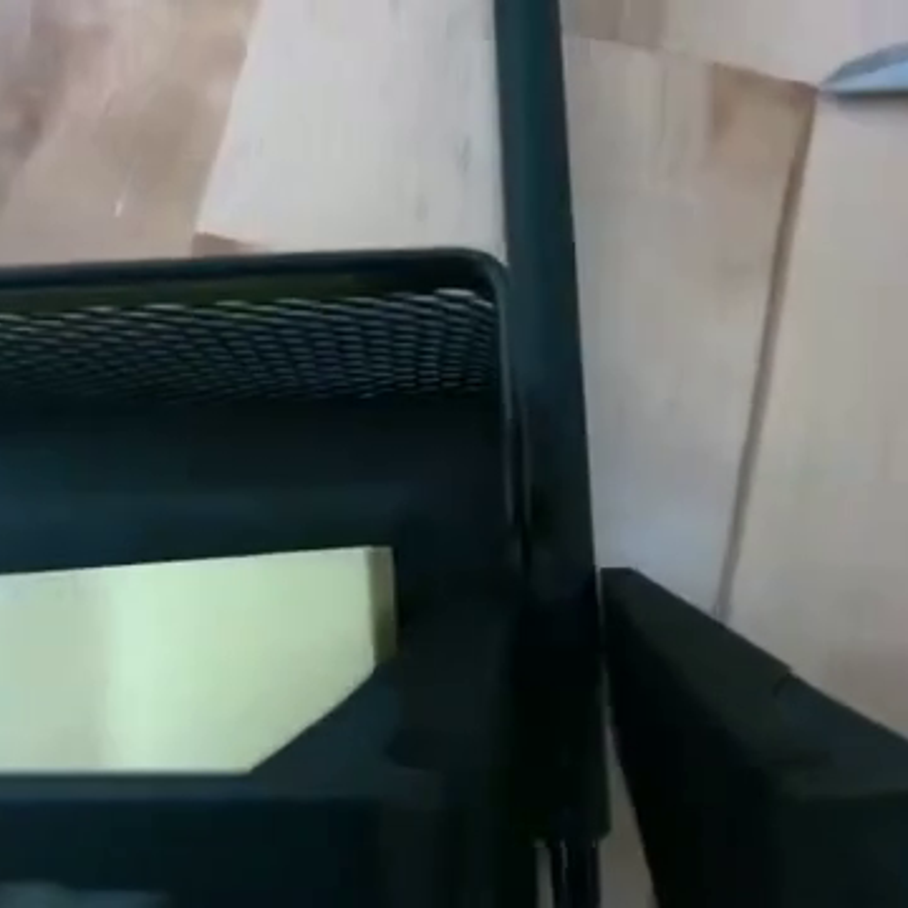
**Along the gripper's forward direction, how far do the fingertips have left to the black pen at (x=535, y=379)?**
That'd be 0.9 cm.

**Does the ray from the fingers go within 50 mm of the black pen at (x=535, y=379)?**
Yes.

